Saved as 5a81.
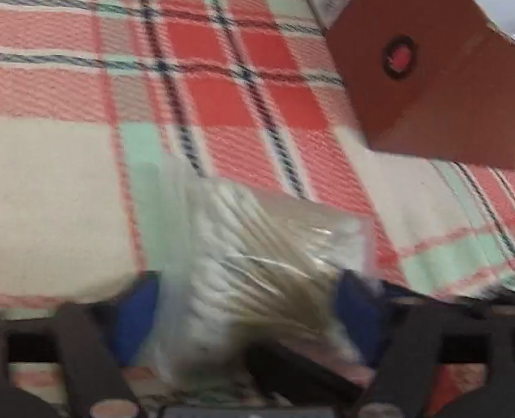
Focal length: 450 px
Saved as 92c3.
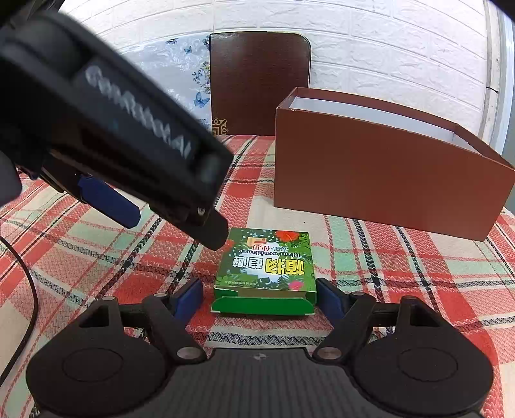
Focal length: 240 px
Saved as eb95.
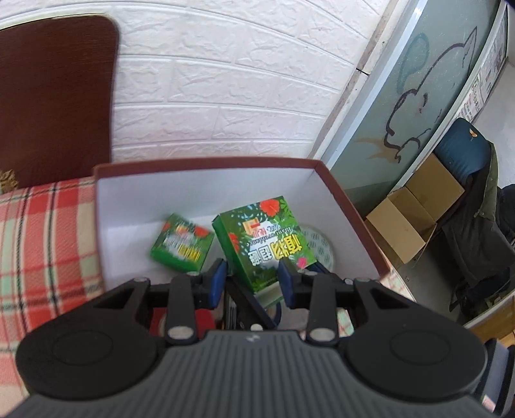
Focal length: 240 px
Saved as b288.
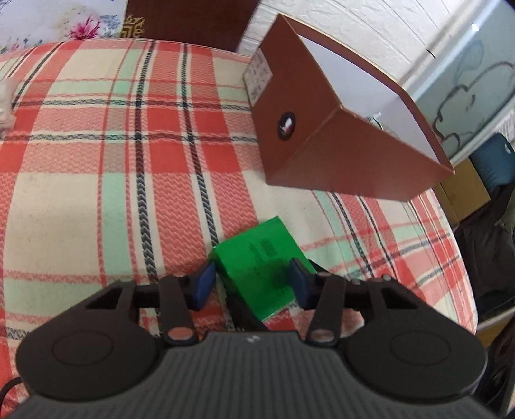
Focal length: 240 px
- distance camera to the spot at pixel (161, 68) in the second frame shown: 433 millimetres
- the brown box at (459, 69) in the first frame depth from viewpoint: 207 millimetres
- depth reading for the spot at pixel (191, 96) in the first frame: 224 millimetres
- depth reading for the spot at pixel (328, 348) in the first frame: 159 millimetres
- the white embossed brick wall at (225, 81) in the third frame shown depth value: 353 millimetres
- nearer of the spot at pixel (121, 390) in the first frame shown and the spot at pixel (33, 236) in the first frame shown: The spot at pixel (121, 390) in the first frame shown
